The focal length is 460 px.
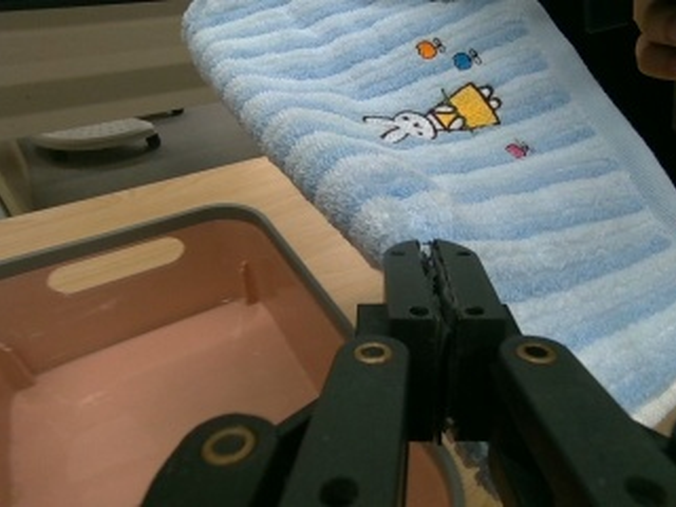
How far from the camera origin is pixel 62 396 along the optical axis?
317 mm

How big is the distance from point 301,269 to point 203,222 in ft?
0.316

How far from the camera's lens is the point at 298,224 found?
0.469m

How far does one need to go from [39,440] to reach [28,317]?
0.076 meters

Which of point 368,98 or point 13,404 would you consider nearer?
point 368,98

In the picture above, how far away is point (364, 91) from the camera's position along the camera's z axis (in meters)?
0.186

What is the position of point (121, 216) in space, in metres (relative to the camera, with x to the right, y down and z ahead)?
(-0.220, -0.038, 0.489)

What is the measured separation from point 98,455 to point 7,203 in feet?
4.295

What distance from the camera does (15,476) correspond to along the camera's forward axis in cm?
27.5

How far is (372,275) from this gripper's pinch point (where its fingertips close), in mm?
294

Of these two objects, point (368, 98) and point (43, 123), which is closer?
point (368, 98)

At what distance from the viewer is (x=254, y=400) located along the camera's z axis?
30.8 centimetres

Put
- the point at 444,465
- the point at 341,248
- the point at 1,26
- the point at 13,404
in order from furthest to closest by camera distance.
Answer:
the point at 1,26 > the point at 341,248 > the point at 13,404 > the point at 444,465

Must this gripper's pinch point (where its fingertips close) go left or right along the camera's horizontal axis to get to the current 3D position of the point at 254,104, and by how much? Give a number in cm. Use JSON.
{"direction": "left", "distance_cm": 5.0}

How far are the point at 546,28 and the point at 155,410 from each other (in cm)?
31.2

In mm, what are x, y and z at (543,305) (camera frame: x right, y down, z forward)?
(64, 16, 138)

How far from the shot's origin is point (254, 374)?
324mm

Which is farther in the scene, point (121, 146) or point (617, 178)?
point (121, 146)

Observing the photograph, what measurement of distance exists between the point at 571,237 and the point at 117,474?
0.274 metres

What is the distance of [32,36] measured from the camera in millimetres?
1172

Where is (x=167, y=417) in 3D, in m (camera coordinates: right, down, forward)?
(-0.107, 0.104, 0.302)

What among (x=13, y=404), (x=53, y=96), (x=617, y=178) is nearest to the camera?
(x=617, y=178)

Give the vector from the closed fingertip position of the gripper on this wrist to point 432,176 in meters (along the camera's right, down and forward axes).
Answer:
(0.015, -0.036, 0.052)

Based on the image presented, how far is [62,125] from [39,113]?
0.193 ft

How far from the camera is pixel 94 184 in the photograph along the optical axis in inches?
65.80

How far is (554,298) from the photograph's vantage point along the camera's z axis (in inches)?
5.53

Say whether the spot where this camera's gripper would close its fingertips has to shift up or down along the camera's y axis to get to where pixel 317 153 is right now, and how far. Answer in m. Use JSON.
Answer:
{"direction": "up", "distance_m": 0.040}
